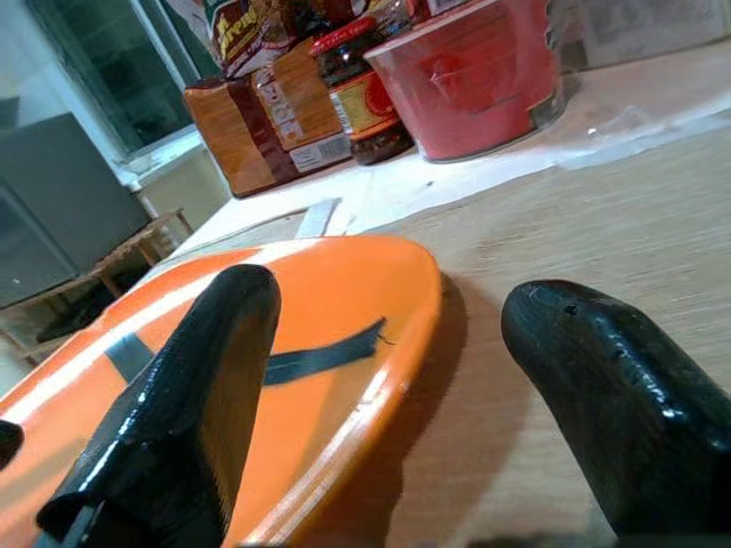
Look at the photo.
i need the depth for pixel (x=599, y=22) 336 mm
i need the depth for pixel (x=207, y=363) 67 mm
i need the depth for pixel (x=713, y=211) 143 mm
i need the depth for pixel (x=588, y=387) 76 mm
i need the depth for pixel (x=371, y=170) 388 mm
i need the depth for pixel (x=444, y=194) 264 mm
